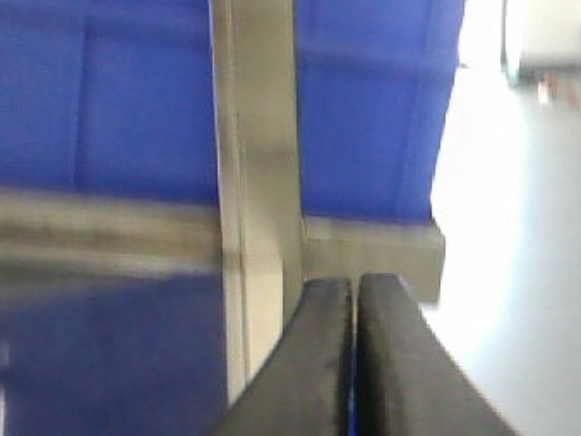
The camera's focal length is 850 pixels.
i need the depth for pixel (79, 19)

Looks like 69.8 centimeters.

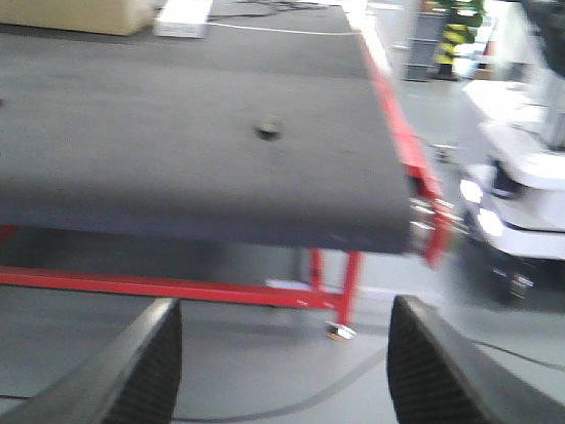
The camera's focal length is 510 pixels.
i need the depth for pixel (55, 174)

Looks like 74.8 centimeters.

